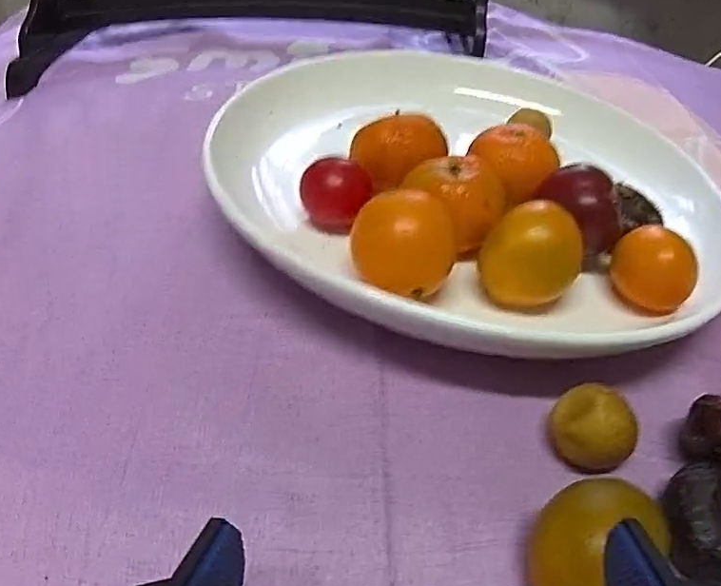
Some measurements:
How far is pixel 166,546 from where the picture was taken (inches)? I'd estimate 5.8 inches.
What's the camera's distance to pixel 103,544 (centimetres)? I'd say 14.4 centimetres.
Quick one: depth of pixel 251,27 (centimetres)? About 44.1 centimetres.
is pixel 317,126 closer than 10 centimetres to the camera Nope
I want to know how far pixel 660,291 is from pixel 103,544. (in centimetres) That's roughly 21.2 centimetres.
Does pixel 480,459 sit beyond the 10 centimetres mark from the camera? Yep
